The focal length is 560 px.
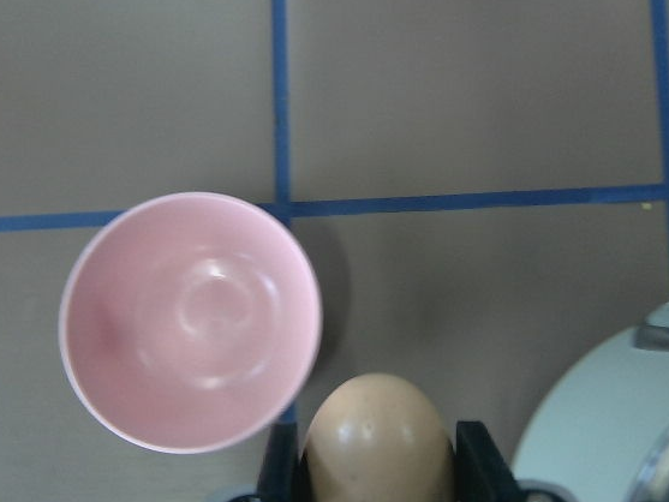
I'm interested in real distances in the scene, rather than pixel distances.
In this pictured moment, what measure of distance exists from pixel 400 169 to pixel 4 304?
0.26 meters

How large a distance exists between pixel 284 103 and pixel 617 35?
21.8 centimetres

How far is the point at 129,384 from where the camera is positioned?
298mm

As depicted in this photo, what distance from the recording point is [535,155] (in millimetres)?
347

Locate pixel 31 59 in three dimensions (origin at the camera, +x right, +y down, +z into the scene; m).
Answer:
(-0.199, -0.126, 0.364)

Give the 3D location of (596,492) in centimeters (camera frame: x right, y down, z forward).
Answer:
(11.2, 10.4, 23.7)

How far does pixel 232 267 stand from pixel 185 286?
3.0 centimetres

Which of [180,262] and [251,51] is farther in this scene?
[251,51]

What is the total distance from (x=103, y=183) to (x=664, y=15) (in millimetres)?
374

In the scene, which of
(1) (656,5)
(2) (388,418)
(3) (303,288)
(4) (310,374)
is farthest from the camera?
(1) (656,5)

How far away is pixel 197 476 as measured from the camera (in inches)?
12.92

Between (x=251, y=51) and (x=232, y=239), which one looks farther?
(x=251, y=51)

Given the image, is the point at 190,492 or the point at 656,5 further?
the point at 656,5

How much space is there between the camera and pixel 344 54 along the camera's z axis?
1.174 feet

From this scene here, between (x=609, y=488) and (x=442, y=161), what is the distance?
7.87 inches

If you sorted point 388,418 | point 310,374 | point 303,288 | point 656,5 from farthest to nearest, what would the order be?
point 656,5 → point 310,374 → point 303,288 → point 388,418

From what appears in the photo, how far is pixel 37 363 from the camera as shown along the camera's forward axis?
1.113 ft

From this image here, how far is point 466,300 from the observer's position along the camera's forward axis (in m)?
0.34

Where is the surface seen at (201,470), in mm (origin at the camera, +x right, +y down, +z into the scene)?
(-79, 130, 328)

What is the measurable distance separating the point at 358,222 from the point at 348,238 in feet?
0.04

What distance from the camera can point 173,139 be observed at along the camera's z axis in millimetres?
354

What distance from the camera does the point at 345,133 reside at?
1.153ft

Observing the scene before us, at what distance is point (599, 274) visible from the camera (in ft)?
1.10
